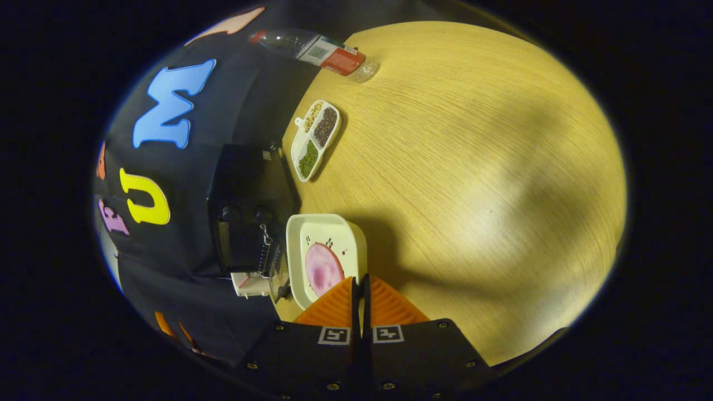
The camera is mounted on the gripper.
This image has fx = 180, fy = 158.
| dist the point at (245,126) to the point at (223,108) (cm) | 11 |
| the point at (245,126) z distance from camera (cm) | 42 |
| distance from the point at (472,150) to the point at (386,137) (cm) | 10 |
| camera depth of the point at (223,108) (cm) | 33 |
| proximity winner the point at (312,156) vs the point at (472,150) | point at (472,150) |
